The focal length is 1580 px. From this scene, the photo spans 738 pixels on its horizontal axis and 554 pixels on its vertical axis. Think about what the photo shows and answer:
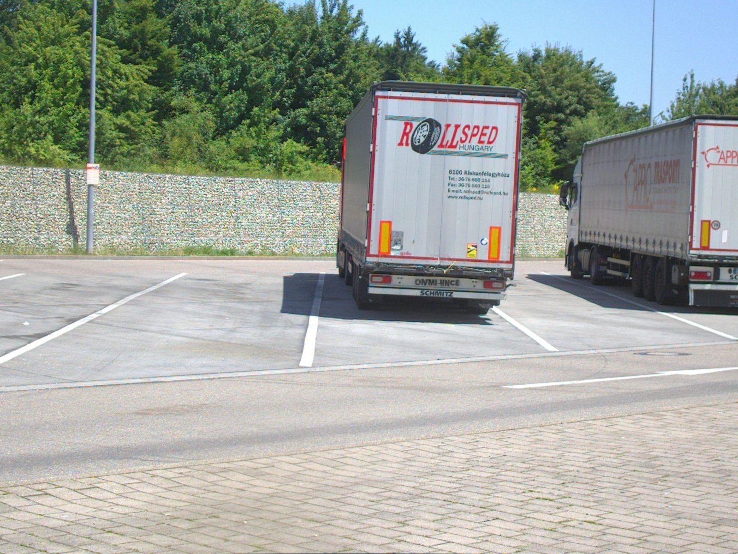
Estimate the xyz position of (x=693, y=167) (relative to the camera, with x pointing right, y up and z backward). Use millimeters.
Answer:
(6789, 2271, -33190)

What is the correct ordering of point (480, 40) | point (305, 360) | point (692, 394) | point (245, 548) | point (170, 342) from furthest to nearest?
point (480, 40)
point (170, 342)
point (305, 360)
point (692, 394)
point (245, 548)

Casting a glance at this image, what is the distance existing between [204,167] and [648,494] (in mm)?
45163

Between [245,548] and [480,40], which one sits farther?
[480,40]

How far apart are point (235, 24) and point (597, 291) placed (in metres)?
22.8

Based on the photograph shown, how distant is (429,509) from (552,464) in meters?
1.84

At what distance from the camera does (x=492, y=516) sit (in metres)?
8.18

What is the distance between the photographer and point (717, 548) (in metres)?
7.54

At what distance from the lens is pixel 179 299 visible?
2925 centimetres

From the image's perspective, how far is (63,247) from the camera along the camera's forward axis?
47316 mm

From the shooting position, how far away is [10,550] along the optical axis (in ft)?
22.9

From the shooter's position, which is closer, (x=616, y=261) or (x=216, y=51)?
(x=616, y=261)

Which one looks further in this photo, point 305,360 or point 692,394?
point 305,360

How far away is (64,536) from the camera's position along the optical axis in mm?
7286

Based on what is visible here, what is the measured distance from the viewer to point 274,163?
5728 centimetres

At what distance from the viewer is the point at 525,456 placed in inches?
404

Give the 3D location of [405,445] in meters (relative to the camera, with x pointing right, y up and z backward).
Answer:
(0.24, -1.10, -10.45)

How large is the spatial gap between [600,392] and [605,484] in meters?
6.74

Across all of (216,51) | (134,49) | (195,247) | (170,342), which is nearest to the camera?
(170,342)

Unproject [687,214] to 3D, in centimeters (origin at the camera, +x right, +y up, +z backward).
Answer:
(671, 131, -3345)

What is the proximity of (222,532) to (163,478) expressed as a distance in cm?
139

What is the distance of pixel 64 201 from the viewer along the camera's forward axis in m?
47.7

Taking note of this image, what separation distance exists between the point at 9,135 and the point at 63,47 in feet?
14.4
